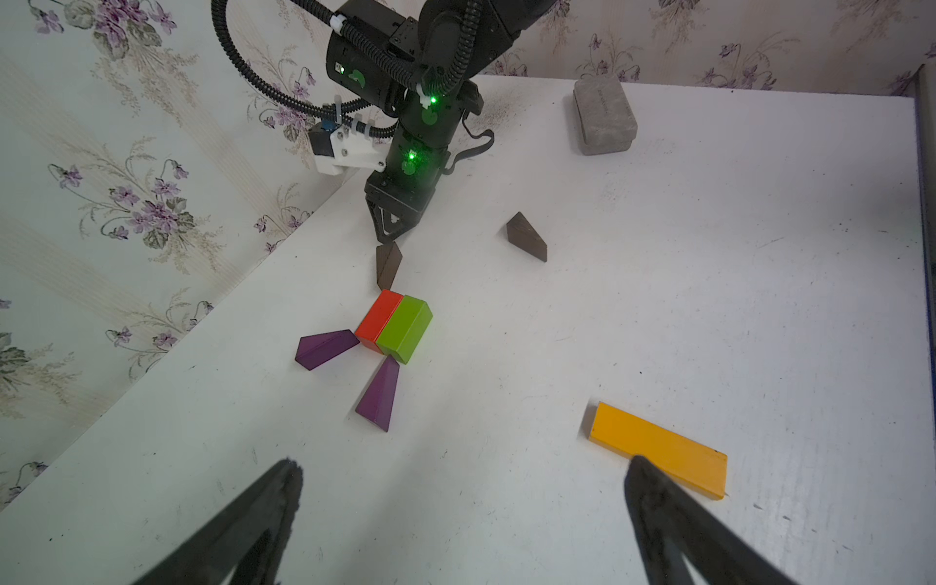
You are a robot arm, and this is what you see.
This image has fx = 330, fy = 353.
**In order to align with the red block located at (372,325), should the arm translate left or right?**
left

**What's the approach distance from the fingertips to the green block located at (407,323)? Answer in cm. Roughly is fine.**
approx. 23 centimetres

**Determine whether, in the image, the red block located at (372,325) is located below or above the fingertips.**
above

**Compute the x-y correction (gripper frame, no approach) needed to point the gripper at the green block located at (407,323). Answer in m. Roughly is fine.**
left: 0.06 metres; down: 0.10 metres

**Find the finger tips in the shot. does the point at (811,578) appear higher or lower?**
lower

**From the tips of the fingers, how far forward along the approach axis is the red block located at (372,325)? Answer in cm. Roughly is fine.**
approx. 24 centimetres

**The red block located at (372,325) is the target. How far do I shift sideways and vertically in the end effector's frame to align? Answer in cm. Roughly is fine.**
left: 10 centimetres; down: 11 centimetres

